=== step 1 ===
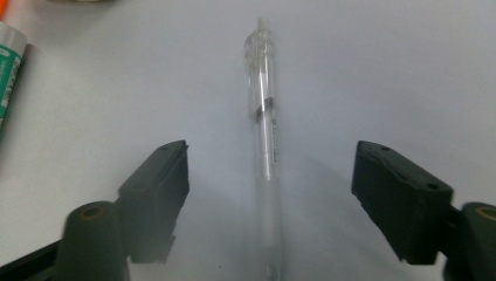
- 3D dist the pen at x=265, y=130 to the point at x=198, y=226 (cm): 6.2
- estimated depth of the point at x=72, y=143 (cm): 15.0
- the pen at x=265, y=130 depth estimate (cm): 13.9
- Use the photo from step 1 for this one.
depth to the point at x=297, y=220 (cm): 12.7
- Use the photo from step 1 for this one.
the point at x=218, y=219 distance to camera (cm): 13.1
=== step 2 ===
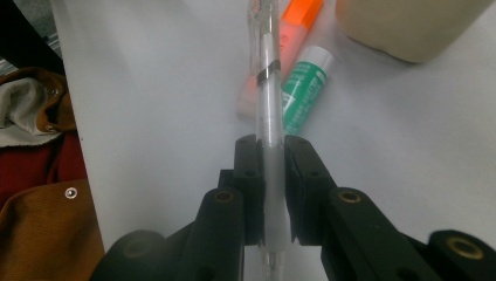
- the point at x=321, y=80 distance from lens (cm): 16.9
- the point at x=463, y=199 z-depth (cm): 15.3
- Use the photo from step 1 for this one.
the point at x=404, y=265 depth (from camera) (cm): 11.7
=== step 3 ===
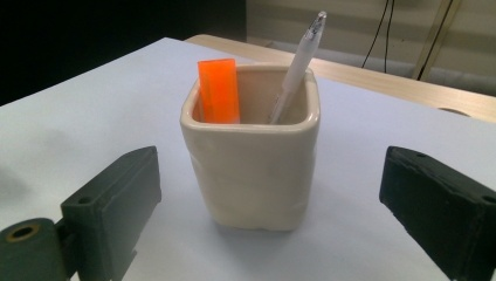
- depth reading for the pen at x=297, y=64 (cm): 16.5
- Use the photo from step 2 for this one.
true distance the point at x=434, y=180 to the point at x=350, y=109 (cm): 6.8
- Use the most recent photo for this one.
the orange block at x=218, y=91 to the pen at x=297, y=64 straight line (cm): 5.4
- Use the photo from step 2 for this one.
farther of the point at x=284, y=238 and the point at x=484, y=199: point at x=484, y=199
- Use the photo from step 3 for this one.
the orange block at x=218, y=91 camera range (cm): 16.3
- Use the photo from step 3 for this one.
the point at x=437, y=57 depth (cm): 119.7
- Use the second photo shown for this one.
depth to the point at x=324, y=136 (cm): 17.8
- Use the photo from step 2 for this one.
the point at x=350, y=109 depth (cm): 18.0
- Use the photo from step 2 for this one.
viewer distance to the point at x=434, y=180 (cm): 15.9
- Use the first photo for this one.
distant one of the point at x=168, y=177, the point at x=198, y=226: point at x=198, y=226
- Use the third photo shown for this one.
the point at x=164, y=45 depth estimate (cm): 53.9
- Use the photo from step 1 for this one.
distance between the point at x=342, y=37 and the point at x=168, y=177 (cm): 12.8
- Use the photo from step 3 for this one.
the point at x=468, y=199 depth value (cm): 6.1
